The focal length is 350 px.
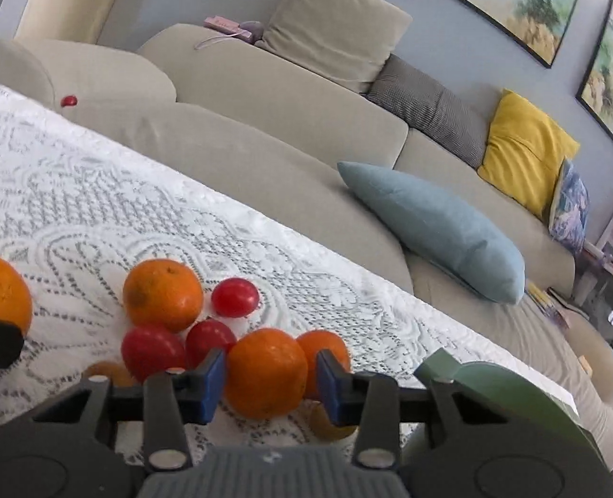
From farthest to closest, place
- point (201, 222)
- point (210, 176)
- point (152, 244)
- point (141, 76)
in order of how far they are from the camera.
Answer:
point (141, 76), point (210, 176), point (201, 222), point (152, 244)

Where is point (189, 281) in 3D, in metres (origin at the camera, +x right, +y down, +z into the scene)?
(-0.065, 0.018, 0.192)

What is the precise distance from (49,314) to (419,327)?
36.8cm

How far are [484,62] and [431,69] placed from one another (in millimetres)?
252

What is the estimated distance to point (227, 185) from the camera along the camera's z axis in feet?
1.630

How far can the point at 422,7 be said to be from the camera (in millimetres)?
1127

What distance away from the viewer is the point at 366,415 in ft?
0.244

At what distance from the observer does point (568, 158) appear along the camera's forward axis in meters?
1.166

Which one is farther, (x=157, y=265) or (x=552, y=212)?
(x=552, y=212)

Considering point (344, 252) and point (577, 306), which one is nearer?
point (344, 252)

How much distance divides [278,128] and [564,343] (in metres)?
1.081

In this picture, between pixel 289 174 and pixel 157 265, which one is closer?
pixel 157 265

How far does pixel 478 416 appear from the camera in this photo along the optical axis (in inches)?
2.85

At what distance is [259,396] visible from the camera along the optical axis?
15.6 centimetres

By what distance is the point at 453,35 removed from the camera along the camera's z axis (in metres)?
1.154

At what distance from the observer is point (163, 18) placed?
1.184 metres

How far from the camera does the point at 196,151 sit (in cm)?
55.2

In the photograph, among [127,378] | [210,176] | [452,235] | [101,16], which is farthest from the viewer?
[101,16]

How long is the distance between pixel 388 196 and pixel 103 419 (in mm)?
674

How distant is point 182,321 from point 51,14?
2.675 m

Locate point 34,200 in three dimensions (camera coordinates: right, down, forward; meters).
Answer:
(-0.224, -0.045, 0.232)

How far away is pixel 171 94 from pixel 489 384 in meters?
1.155

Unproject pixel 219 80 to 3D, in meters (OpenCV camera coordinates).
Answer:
(-0.280, -0.573, 1.080)
